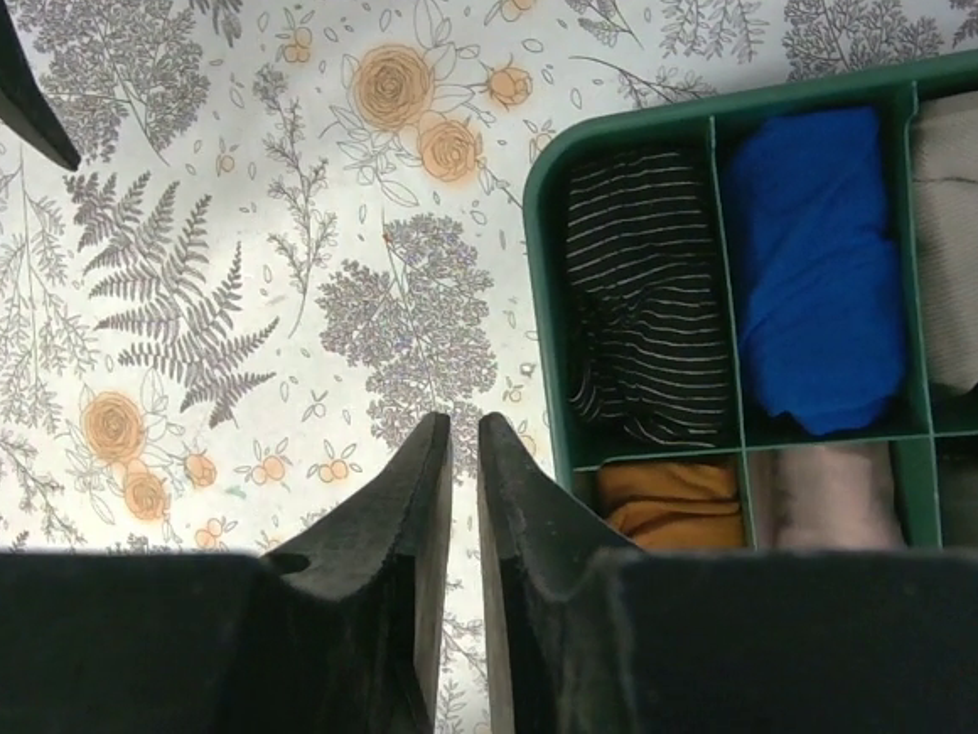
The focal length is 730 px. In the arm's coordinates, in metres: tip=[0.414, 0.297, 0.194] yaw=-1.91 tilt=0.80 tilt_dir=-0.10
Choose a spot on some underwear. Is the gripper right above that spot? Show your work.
Underwear: at (648, 287)
Spot straight below the gripper: (539, 361)
Offset right in the picture ≈ 0.035 m
Offset up in the picture ≈ 0.025 m
Picture right, in the arm's axes = (cos(yaw), sin(yaw)) = (cos(-1.91), sin(-1.91)) = (-0.333, -0.943)
Picture up, in the arm's axes = (-sin(yaw), cos(yaw)) = (0.943, -0.333)
Move = offset right · picture right + offset up · picture up = 0.035 · (-0.333, -0.943) + 0.025 · (0.943, -0.333) = (0.012, -0.041) m
Target = tip + move = (0.414, 0.297) + (0.012, -0.041) = (0.426, 0.256) m
Distance to move = √(0.012² + (-0.041)²) = 0.043 m
Lined up (within 0.02 m)? 0.043 ≥ 0.02, so no
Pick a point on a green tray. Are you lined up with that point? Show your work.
Green tray: at (552, 194)
Spot straight below the gripper: (539, 361)
Offset right in the picture ≈ 0.003 m
Offset up in the picture ≈ 0.056 m
Picture right, in the arm's axes = (cos(yaw), sin(yaw)) = (cos(-1.91), sin(-1.91)) = (-0.333, -0.943)
Picture up, in the arm's axes = (-sin(yaw), cos(yaw)) = (0.943, -0.333)
Move = offset right · picture right + offset up · picture up = 0.003 · (-0.333, -0.943) + 0.056 · (0.943, -0.333) = (0.052, -0.021) m
Target = tip + move = (0.414, 0.297) + (0.052, -0.021) = (0.466, 0.276) m
Distance to move = √(0.052² + (-0.021)²) = 0.056 m
Lined up (within 0.02 m)? 0.056 ≥ 0.02, so no
